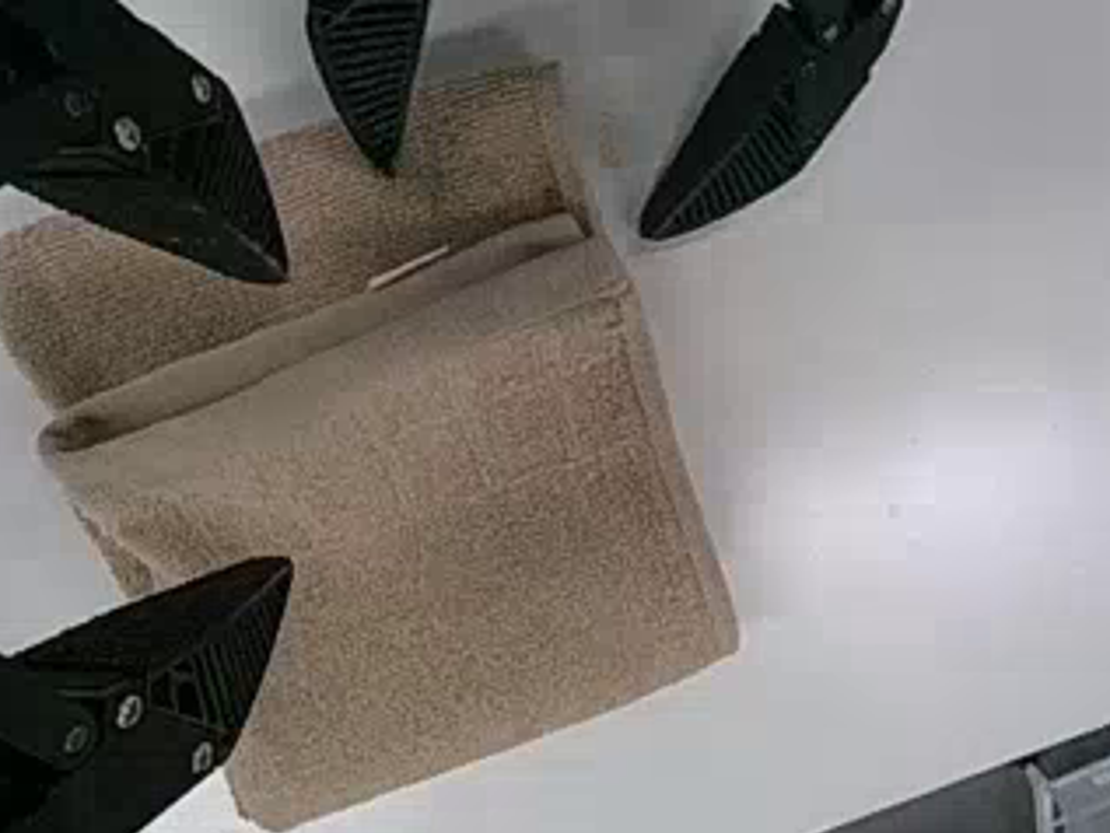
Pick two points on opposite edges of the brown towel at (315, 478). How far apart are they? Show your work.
Physical size ≈ 19.0 cm
Opposite edges: (101, 548), (654, 369)
Size in the image = √((654 − 101)² + (548 − 369)²) = 581 px
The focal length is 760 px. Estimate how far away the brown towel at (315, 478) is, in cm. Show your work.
Depth = focal length × physical size ÷ size in the image = 760 × 19.0 ÷ 581 = 24.9 cm
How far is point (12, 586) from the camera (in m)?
0.27
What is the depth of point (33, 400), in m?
0.26
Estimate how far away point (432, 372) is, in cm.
23.3
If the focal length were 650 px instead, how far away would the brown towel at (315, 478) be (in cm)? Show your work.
Depth = focal length × physical size ÷ size in the image = 650 × 19.0 ÷ 581 = 21.3 cm
